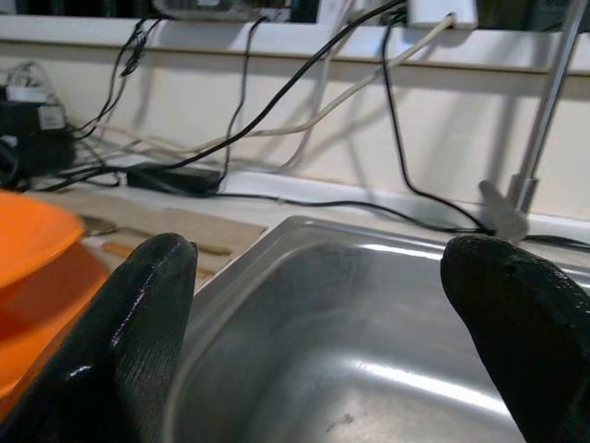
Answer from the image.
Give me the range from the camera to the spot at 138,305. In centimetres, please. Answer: It's about 6.5 cm away.
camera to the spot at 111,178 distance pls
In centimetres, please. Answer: Estimated at 56.8 cm.
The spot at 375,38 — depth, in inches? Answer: Maybe 17.5 in.
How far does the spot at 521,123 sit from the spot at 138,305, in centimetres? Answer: I'd say 50.4 cm.
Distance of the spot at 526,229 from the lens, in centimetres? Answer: I'd say 38.3 cm.
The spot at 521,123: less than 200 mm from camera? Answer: no
